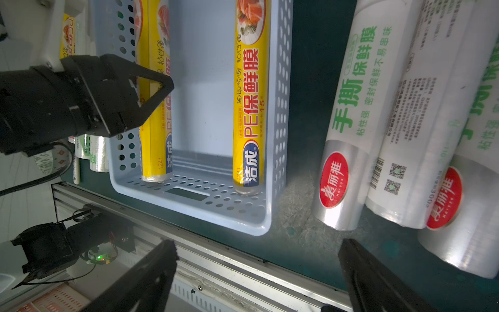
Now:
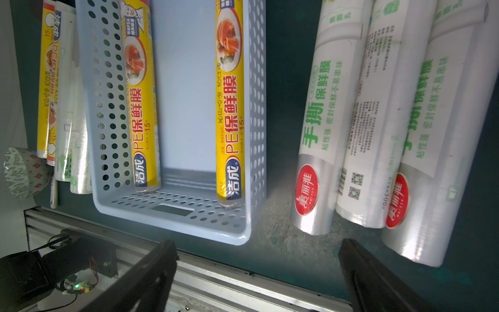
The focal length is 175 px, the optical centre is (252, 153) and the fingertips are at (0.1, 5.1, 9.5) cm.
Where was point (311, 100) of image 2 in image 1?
[347, 77]
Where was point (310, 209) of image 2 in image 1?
[337, 202]
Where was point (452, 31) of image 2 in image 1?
out of view
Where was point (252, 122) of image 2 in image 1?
[276, 101]
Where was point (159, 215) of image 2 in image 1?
[173, 199]
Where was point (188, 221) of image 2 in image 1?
[203, 206]
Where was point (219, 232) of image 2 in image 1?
[236, 221]
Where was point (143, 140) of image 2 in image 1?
[157, 121]
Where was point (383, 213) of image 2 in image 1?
[426, 212]
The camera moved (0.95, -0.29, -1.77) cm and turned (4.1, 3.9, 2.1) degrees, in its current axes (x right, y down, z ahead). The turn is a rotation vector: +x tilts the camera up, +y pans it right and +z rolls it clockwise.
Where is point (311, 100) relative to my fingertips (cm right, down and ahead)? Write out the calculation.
Match in image 1: (347, 77)
Lens distortion: small
Corrected for the turn = (347, 77) rotated by (-4.1, -3.9, -2.1) degrees = (327, 91)
Disparity in x = 327 - 311 = 16 px
Pixels from centre = 327 - 252 = 75 px
Depth = (focal length * move right - pixels from centre * move ahead) / disparity = (175 * 0.95 - 75 * (-1.77)) / 16 = (166.25 - (-132.75)) / 16 = 299 / 16 = 18.7 cm
Right of the camera: about 6.3 cm
Down from the camera: about -5.2 cm
Offset = (right, down, depth) - fingertips = (6.3, -5.2, 18.7) - (0.1, 5.1, 9.5) = (6.2, -10.3, 9.2) cm
Between the fingers? no
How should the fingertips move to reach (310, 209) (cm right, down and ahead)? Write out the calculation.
Match in image 1: (337, 202)
Lens distortion: small
Corrected for the turn = (337, 202) rotated by (-4.1, -3.9, -2.1) degrees = (326, 211)
Disparity in x = 326 - 310 = 16 px
Pixels from centre = 326 - 252 = 74 px
Depth = (focal length * move right - pixels from centre * move ahead) / disparity = (175 * 0.95 - 74 * (-1.77)) / 16 = (166.25 - (-130.98)) / 16 = 297.23 / 16 = 18.6 cm
Right of the camera: about 6.2 cm
Down from the camera: about 5.6 cm
Offset = (right, down, depth) - fingertips = (6.2, 5.6, 18.6) - (0.1, 5.1, 9.5) = (6.1, 0.5, 9.1) cm
Between the fingers? no
